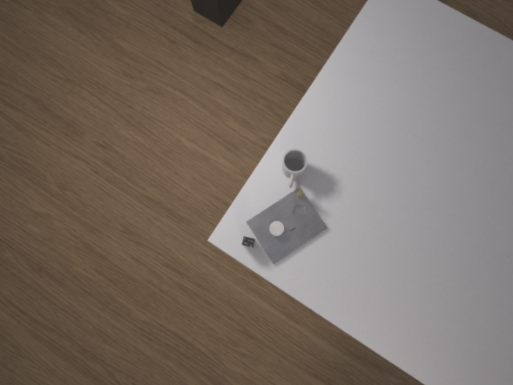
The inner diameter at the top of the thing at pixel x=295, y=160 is 2.5 in.
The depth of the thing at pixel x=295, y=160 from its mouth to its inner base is 3.1 in.
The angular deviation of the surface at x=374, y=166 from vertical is 90 deg.
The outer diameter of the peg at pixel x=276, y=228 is 1.7 in.
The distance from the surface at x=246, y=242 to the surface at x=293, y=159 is 11.6 in.
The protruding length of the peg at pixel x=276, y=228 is 0.9 in.
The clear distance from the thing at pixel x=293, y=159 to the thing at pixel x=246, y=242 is 7.1 in.
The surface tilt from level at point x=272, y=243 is 0 deg.
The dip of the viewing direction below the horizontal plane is 80 deg.
